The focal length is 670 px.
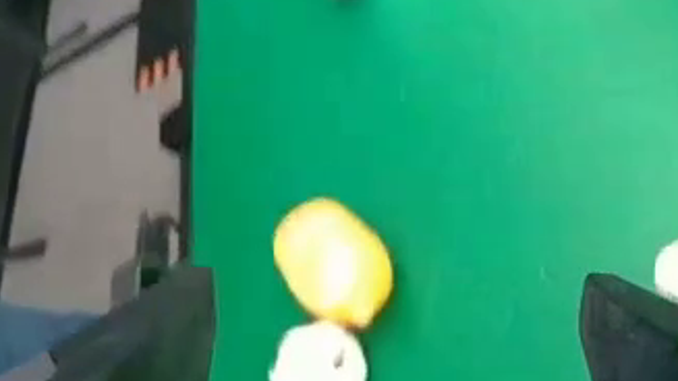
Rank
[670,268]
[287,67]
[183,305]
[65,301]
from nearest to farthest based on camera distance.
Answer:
[183,305], [670,268], [287,67], [65,301]

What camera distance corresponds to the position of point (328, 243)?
0.341m

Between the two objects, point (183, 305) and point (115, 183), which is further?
point (115, 183)

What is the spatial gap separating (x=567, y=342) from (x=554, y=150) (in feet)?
0.318

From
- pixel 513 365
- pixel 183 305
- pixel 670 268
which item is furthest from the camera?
pixel 513 365

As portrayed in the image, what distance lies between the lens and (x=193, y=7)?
1.882ft

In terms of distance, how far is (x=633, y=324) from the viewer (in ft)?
0.298

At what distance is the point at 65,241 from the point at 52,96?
0.673 meters

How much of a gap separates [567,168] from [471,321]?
0.294 feet

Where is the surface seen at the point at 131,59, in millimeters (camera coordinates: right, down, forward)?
(-691, -439, 2237)

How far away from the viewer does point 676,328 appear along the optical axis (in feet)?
0.277

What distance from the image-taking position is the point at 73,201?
2.111 m

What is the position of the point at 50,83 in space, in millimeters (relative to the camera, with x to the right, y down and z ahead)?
(-1078, -399, 2507)

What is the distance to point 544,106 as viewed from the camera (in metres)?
0.353

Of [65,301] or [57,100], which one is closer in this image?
[65,301]

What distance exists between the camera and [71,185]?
2155mm

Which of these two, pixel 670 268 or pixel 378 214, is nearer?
pixel 670 268

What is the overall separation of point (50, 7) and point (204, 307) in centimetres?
301.2

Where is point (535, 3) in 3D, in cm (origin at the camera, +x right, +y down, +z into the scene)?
(11.2, -10.6, 38.0)

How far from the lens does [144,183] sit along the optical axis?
1935mm

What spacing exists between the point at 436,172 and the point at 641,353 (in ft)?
0.944

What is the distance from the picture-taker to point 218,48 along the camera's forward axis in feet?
1.738

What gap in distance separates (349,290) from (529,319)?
8.7cm
